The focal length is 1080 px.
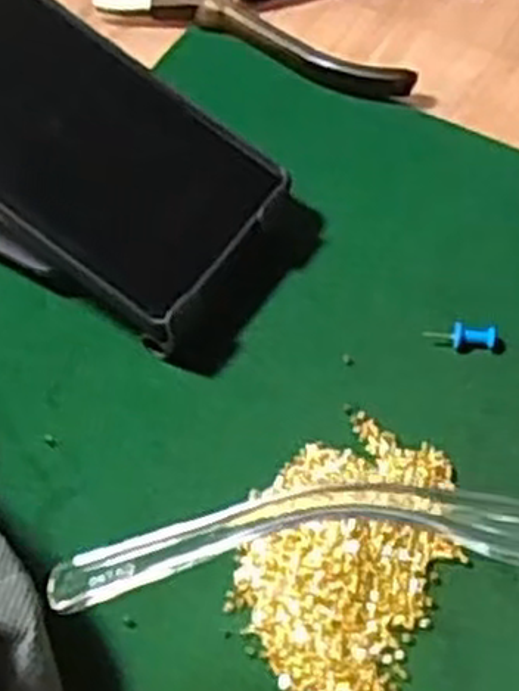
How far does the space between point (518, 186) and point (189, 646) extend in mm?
194

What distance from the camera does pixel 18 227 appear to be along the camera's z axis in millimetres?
340

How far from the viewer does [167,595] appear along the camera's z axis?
30.0cm

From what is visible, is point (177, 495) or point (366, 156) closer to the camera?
point (177, 495)

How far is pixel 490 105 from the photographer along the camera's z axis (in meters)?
0.403

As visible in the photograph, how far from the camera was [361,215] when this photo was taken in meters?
0.375

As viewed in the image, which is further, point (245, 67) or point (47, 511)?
point (245, 67)

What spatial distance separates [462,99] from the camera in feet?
1.329

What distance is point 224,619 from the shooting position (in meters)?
0.296

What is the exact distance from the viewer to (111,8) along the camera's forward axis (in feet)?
1.422

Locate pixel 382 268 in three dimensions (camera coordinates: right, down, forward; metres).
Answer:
(0.041, -0.026, 0.361)

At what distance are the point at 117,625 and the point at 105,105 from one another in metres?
0.169

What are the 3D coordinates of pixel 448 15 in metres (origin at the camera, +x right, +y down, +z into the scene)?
(0.075, -0.132, 0.432)

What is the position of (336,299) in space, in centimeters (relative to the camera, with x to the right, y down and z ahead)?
(2.5, -1.5, 35.4)

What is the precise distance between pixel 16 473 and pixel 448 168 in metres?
0.183

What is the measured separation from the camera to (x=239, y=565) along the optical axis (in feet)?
0.987

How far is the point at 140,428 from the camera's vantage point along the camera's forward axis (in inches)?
13.08

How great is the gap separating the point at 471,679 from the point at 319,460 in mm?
74

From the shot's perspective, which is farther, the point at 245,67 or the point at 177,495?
the point at 245,67

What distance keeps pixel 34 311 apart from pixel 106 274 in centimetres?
4.1

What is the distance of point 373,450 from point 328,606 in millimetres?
52
